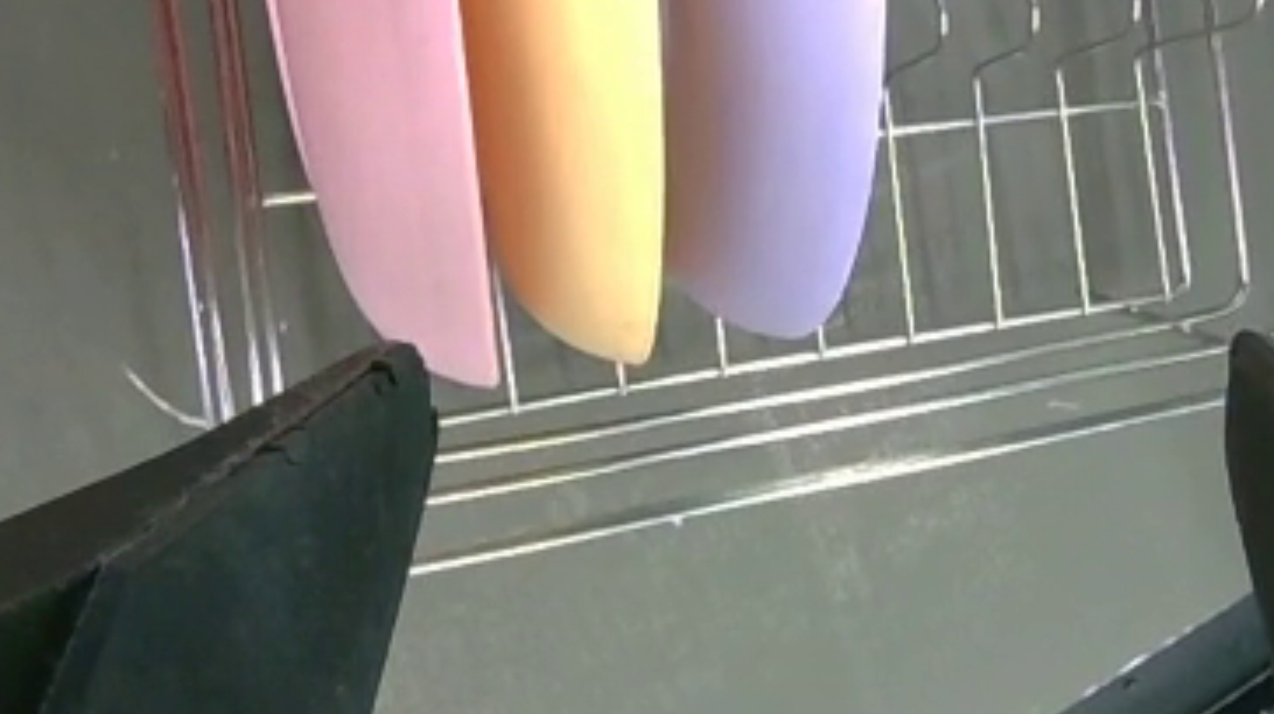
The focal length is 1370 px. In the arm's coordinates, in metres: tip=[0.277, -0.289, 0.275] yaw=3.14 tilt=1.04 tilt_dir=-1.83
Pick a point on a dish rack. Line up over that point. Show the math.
Dish rack: pixel (1149, 155)
Where the gripper would land: (582, 364)
Error right in the image ≈ 0.223 m
Error up in the image ≈ 0.067 m
Image right, in the arm's axes = (cos(yaw), sin(yaw)) = (cos(3.14), sin(3.14)) = (-1.000, 0.002)
Image up, in the arm's axes = (-sin(yaw), cos(yaw)) = (-0.002, -1.000)
Move = error right · image right + error up · image up = 0.223 · (-1.000, 0.002) + 0.067 · (-0.002, -1.000) = (-0.223, -0.067) m
Goal = tip + move = (0.277, -0.289) + (-0.223, -0.067) = (0.054, -0.356) m
Distance to move = √((-0.223)² + (-0.067)²) = 0.233 m
Lined up already (within 0.02 m)? 0.233 ≥ 0.02, so no
